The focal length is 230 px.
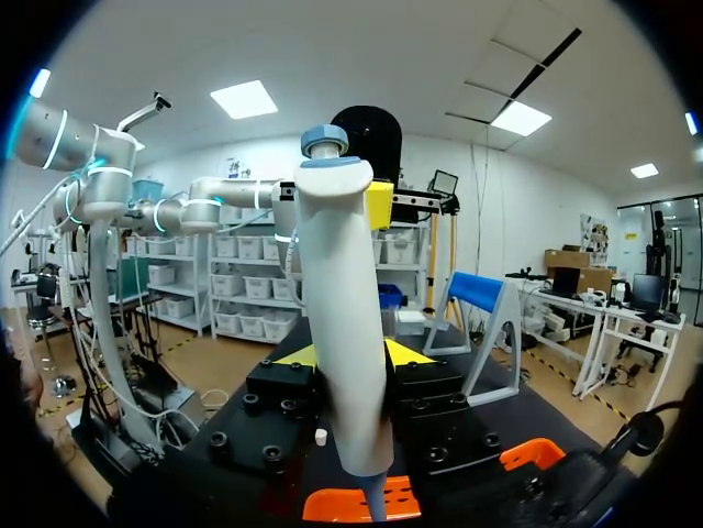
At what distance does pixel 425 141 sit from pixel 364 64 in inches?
58.76

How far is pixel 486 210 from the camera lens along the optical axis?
2.668 m

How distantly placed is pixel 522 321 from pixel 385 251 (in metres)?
2.041

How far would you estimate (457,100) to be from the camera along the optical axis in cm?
181.0

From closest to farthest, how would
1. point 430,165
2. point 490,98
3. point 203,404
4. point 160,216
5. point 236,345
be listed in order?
point 160,216
point 203,404
point 490,98
point 236,345
point 430,165

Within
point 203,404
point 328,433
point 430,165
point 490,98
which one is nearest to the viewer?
point 328,433

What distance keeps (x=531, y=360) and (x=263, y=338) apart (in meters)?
2.894

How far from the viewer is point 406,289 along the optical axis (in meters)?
2.722

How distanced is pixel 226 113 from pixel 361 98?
158.9cm

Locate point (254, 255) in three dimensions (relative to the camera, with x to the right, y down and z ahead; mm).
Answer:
(-1050, -14, 2234)

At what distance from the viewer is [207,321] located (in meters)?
2.381

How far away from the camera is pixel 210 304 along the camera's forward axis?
2246mm

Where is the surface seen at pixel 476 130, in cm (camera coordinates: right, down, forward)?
(149.6, -157.8, 229.8)

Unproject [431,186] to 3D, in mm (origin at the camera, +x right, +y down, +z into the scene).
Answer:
(675, -635, 1949)

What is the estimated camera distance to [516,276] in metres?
2.139

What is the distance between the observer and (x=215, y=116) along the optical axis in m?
2.029

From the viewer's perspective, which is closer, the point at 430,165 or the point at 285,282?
the point at 285,282

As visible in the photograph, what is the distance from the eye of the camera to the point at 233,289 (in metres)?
2.295

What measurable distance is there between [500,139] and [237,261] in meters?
3.563

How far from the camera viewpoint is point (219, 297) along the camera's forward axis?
88.41 inches

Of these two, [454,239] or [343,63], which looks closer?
[343,63]

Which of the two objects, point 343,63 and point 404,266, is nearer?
point 343,63

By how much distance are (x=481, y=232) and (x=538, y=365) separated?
178.6cm
